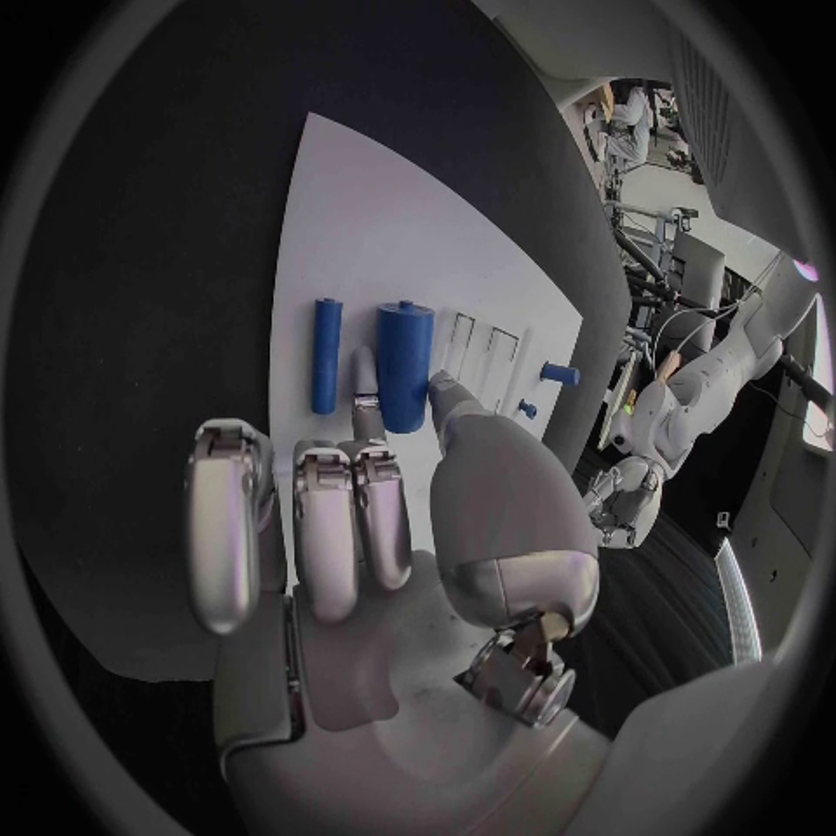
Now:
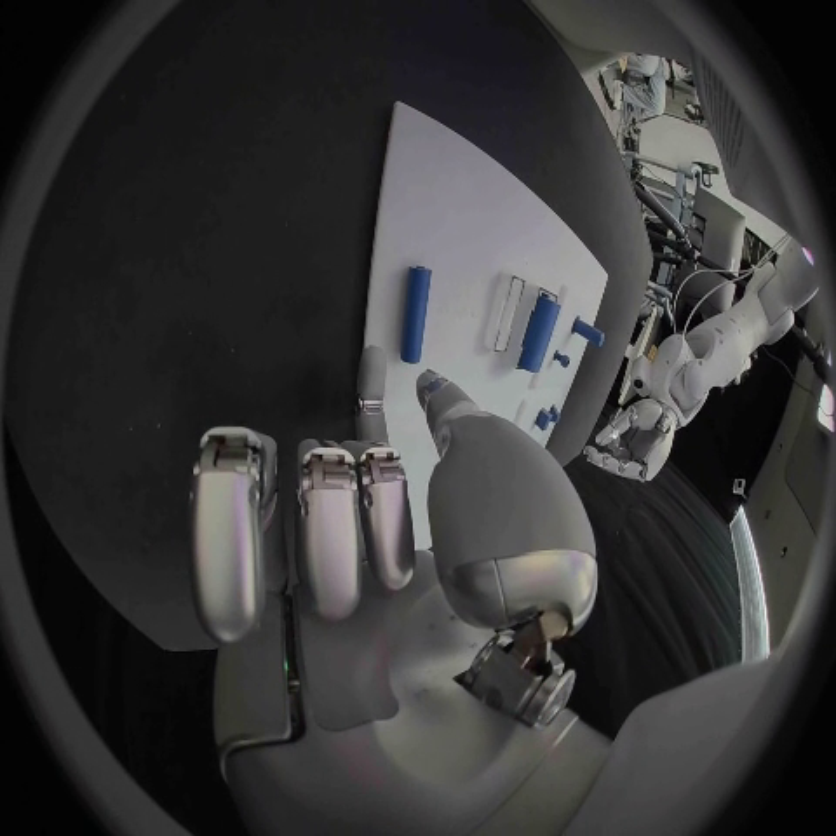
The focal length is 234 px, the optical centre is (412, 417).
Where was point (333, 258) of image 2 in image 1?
[233, 291]
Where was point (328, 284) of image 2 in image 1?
[227, 321]
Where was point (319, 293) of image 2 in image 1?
[218, 330]
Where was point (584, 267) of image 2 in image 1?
[554, 308]
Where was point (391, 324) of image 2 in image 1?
[300, 368]
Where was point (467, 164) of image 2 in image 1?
[400, 181]
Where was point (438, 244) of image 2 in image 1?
[359, 274]
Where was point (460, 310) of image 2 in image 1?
hidden
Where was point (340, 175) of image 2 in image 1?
[243, 197]
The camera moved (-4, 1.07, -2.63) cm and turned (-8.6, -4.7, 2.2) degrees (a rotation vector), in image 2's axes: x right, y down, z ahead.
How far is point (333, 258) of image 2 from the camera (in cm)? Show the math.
In image 1: (233, 291)
Lens distortion: too large to triangulate
Depth ≈ 11.5 cm
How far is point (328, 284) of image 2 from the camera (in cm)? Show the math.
In image 1: (227, 321)
Lens distortion: too large to triangulate
Depth ≈ 12.0 cm
